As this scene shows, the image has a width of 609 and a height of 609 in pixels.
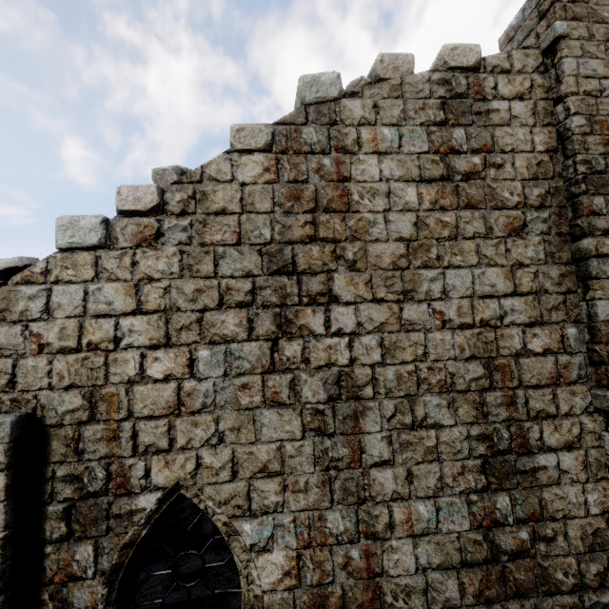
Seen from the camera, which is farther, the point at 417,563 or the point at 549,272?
the point at 549,272

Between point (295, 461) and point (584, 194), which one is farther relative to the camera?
point (584, 194)

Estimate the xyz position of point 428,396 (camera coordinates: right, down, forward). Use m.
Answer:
(1.85, 1.37, 4.53)

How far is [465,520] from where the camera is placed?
434 cm

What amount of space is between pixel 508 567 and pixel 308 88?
7.69 metres

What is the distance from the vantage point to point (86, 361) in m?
4.12

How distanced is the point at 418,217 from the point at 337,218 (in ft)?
4.26

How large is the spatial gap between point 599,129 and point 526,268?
2547 millimetres

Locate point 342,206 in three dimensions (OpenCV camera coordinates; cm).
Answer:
(58, -152, 473)

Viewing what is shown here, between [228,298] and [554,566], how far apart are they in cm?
604

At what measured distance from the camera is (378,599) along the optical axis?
4.12 metres

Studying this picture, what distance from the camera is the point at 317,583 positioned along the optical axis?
409 cm

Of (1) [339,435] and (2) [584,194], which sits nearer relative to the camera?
(1) [339,435]

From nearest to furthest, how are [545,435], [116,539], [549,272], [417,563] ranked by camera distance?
[116,539] < [417,563] < [545,435] < [549,272]

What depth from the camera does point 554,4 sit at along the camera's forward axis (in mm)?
5094

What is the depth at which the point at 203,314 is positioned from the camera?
4355 mm

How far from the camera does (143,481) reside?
159 inches

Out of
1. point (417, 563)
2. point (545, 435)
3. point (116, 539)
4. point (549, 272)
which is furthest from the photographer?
point (549, 272)

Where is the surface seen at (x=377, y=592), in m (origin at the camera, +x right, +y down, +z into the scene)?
(0.99, 3.91, 4.13)

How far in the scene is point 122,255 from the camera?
170 inches

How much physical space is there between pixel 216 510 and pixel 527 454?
4566mm

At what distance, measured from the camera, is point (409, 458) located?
14.4 ft

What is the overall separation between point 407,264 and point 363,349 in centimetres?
151
